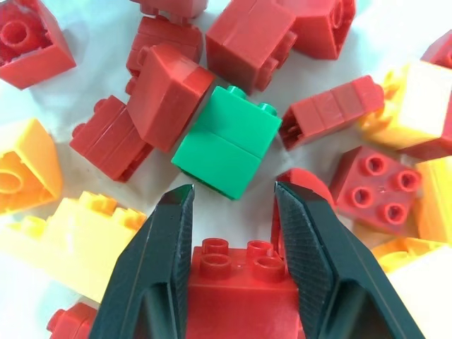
- How wide is the green block near (210, 159) where the fingers would close on it? Round it.
- 2 cm
- Checking: how far is the green block near (210, 159) from my camera right now?
Options: 32 cm | 6 cm | 11 cm | 19 cm
- 11 cm
- Please estimate the real-world length of the green block near (210, 159), taking its longest visible dimension.
Options: 1 cm | 6 cm | 3 cm
- 3 cm
